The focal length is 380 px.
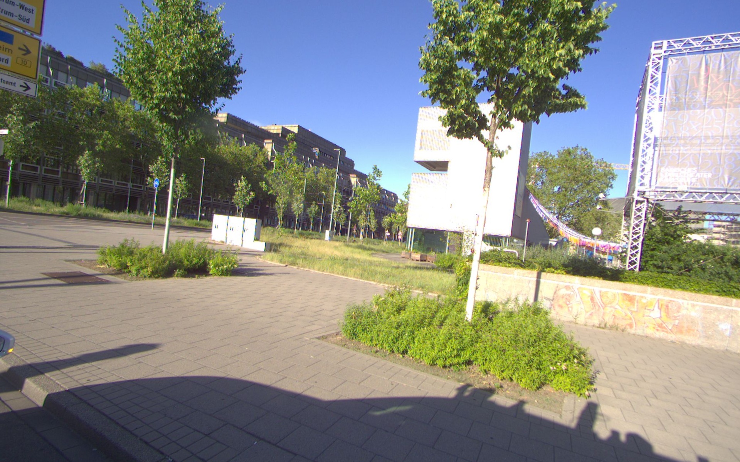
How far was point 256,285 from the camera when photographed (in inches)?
315

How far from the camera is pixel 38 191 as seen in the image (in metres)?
59.8

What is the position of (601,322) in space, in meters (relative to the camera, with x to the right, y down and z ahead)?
(4.64, 1.57, 7.71)

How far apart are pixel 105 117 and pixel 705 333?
2560 inches

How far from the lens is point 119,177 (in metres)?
64.6

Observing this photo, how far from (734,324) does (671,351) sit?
1.50 metres

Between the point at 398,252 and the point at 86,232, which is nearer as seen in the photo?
the point at 86,232

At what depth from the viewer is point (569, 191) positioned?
66639 millimetres

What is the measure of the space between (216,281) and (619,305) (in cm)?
821

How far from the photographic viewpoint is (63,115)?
48.1 metres

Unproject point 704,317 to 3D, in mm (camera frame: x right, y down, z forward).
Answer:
(6051, 1331, 6919)

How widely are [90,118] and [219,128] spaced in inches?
2196

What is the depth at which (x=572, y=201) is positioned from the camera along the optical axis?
65074 millimetres

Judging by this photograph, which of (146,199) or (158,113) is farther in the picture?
(146,199)

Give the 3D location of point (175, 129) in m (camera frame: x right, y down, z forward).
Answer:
(-4.50, -2.46, 8.71)

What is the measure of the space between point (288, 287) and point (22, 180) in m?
64.2

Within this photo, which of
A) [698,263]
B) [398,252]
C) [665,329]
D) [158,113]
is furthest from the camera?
[398,252]

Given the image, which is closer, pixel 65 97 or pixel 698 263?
pixel 698 263

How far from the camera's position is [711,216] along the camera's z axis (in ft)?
52.1

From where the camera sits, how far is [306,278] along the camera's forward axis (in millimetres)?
9757

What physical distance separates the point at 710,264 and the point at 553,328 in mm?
11556

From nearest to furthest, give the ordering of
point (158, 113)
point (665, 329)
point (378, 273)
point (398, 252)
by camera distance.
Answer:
1. point (665, 329)
2. point (158, 113)
3. point (378, 273)
4. point (398, 252)

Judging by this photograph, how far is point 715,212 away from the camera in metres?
15.6
